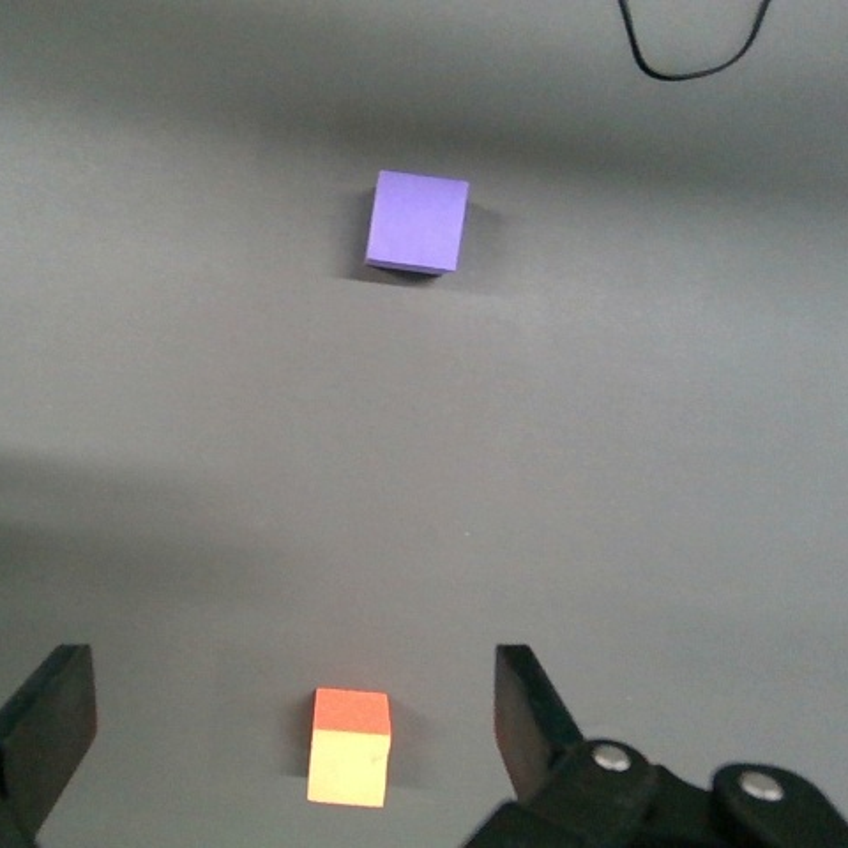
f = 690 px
the orange block seen at (350,746) depth value (inches) = 21
straight-line distance the orange block seen at (350,746) to the purple block seen at (421,221) (inches) = 15
